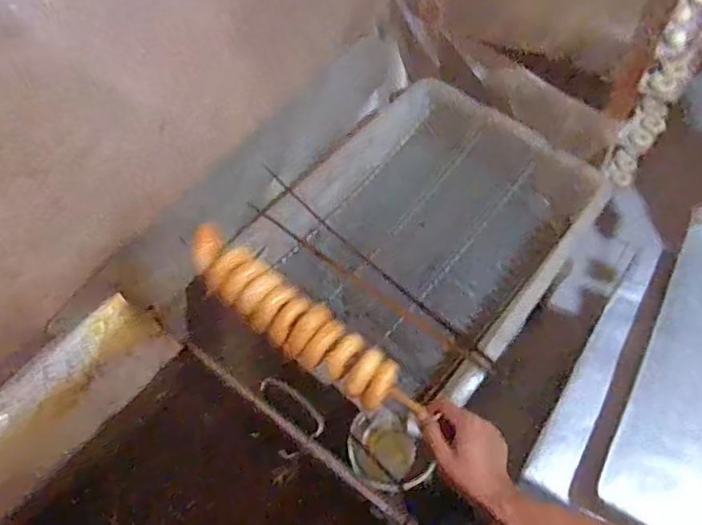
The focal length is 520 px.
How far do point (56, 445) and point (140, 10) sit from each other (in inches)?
26.63

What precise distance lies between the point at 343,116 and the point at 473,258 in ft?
1.448

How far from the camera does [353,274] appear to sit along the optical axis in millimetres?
979

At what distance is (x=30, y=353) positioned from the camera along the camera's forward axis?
31.54 inches

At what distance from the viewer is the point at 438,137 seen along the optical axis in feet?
3.786

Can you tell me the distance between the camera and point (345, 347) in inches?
26.68

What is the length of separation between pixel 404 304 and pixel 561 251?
1.160 ft

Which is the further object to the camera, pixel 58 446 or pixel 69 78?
pixel 58 446

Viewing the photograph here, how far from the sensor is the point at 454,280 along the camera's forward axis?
3.344 ft

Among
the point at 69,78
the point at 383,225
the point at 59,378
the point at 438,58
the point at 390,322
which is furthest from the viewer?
the point at 438,58

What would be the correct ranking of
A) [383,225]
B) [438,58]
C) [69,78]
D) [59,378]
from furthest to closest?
1. [438,58]
2. [383,225]
3. [59,378]
4. [69,78]

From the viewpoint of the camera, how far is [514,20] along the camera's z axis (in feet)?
3.651

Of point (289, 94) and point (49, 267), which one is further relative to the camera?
point (289, 94)

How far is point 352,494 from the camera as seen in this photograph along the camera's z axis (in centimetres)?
103.0

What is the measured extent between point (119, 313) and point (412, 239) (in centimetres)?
58.4

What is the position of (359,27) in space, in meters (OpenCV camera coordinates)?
(0.019, -0.505, 1.138)

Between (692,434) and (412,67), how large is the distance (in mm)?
963

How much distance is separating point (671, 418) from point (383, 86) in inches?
35.95

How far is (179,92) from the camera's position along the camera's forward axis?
0.827 metres

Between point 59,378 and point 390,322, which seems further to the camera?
point 390,322

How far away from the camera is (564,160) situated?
1.055m

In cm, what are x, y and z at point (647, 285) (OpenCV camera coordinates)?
(56.7, 4.4, 98.4)

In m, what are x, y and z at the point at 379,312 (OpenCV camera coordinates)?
(0.055, 0.097, 0.997)
